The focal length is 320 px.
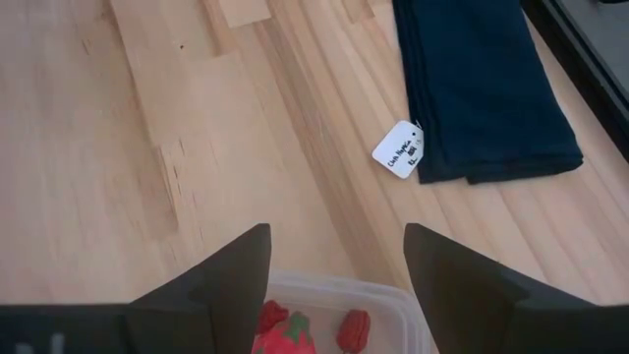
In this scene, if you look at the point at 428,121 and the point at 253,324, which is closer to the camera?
the point at 253,324

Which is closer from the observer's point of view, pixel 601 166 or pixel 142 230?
pixel 142 230

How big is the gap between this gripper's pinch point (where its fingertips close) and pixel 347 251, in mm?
141

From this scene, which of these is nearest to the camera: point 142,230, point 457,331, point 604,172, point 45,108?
point 457,331

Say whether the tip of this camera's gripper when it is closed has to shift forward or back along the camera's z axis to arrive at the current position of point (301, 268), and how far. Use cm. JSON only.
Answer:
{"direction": "forward", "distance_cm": 12.9}

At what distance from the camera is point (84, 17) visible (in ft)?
0.932

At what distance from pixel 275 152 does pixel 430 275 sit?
0.192m

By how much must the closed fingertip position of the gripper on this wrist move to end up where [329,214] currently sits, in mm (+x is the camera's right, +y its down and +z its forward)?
(3, 10, 142)

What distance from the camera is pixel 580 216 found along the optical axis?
27.0 centimetres

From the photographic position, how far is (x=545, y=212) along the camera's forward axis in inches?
10.54

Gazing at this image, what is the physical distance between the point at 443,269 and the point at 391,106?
22.4cm

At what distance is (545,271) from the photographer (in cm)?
25.4

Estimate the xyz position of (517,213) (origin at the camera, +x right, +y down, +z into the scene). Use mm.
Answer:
(173, 29, 265)

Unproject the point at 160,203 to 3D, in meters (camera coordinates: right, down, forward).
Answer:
(-0.116, 0.018, 0.244)

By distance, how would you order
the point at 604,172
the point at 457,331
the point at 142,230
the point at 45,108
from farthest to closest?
1. the point at 604,172
2. the point at 45,108
3. the point at 142,230
4. the point at 457,331

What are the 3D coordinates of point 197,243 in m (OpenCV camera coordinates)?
(-0.086, 0.048, 0.238)

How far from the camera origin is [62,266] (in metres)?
0.225

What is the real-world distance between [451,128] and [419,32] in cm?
9.9

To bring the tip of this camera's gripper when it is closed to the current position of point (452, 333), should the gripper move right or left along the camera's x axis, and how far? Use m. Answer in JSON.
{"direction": "right", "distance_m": 0.024}

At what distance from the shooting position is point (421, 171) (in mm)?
265

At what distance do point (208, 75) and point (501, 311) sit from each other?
277 millimetres

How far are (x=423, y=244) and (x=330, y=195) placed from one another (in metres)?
0.166

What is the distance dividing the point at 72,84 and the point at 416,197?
0.993 ft

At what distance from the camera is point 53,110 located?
0.845 ft

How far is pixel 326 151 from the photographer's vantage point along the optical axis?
0.873 feet

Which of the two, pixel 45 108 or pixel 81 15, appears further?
pixel 81 15

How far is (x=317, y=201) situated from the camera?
0.254 meters
